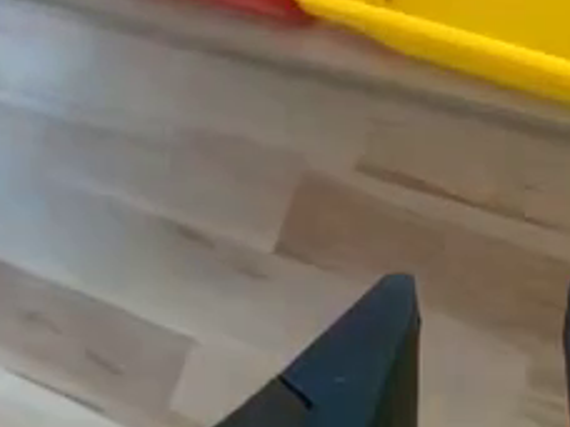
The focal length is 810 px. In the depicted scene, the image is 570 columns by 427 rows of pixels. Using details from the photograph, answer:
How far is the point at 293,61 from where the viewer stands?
0.36m

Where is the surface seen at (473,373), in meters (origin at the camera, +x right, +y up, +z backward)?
(0.072, -0.060, -0.302)

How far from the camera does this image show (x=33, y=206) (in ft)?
1.34

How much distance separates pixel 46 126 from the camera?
1.372ft

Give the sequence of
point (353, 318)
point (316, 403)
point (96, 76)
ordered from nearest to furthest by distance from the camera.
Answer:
1. point (316, 403)
2. point (353, 318)
3. point (96, 76)

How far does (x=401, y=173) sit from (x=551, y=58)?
0.421 ft

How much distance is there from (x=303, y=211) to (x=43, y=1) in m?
0.19

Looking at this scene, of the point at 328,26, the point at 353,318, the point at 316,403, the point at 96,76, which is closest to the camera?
the point at 316,403

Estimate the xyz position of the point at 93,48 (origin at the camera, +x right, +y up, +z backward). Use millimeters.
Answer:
(-93, 83, -420)

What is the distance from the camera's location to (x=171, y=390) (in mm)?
351

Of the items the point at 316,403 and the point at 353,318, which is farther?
the point at 353,318

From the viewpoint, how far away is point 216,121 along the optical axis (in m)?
0.38

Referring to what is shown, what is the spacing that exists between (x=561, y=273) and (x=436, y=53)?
0.10 meters

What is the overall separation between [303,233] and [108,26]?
0.518ft

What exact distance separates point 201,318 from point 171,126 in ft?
0.30

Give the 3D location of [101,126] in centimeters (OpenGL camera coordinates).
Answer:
(-8.5, 4.2, -40.5)

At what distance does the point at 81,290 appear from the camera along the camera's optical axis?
38.3 cm

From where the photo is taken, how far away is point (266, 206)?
357 mm

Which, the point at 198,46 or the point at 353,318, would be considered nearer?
the point at 353,318

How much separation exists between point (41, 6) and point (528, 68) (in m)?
0.30

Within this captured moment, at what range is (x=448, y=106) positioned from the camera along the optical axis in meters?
0.33

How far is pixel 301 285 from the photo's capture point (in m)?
0.34

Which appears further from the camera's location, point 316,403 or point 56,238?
point 56,238
